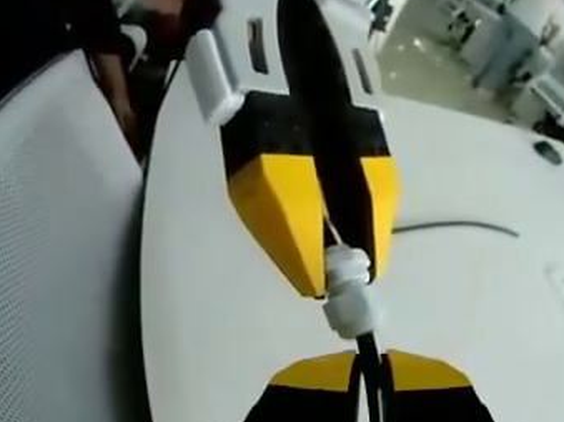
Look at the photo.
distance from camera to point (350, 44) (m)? 0.127 m.
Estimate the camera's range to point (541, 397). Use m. 0.300 m.
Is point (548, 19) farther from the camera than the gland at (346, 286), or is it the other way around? Point (548, 19).
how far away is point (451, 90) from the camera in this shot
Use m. 2.895 m.
